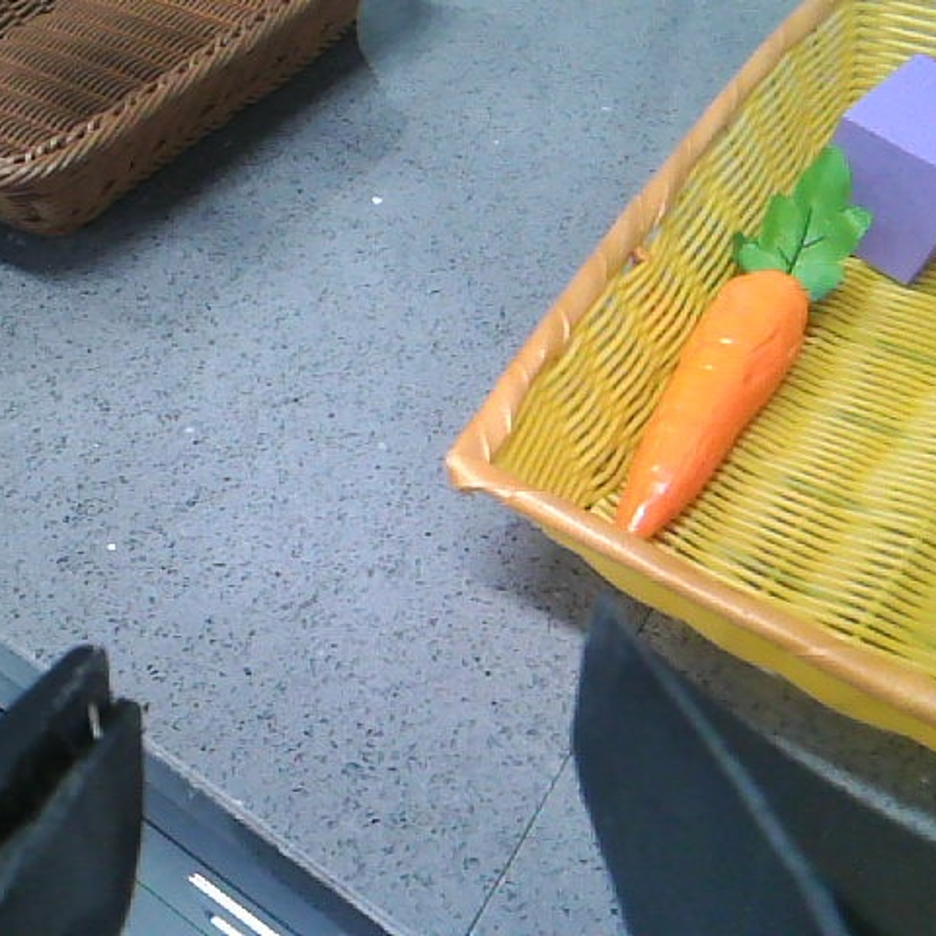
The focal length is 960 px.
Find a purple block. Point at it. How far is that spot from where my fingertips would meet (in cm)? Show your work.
Where the fingertips would meet: at (355, 708), depth: about 11.7 cm
Purple block: at (905, 137), depth: about 39.1 cm
Forward = object depth - fingertip depth = 39.1 - 11.7 = 27.4 cm
Right of the fingertips: about 22.9 cm
Down from the fingertips: about -15.6 cm
Distance = sqrt(forward^2 + right^2 + down^2) = sqrt(27.4^2 + 22.9^2 + (-15.6)^2) = 39.0 cm
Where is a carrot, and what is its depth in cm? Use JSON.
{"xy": [716, 392], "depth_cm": 35.3}
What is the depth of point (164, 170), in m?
0.520
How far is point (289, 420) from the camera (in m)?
0.402
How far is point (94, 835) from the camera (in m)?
0.100
